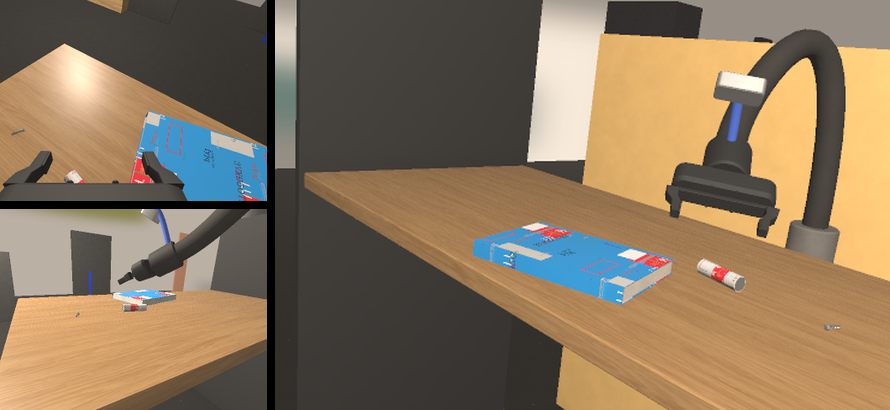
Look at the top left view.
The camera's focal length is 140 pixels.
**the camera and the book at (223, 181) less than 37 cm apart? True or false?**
True

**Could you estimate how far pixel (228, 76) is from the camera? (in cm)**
~189.7 cm

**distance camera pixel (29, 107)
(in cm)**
~25.4 cm

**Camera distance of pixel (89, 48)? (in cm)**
~174.4 cm

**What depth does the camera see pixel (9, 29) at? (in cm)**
~167.6 cm

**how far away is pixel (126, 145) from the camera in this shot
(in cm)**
~25.3 cm

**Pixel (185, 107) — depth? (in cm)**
~34.5 cm

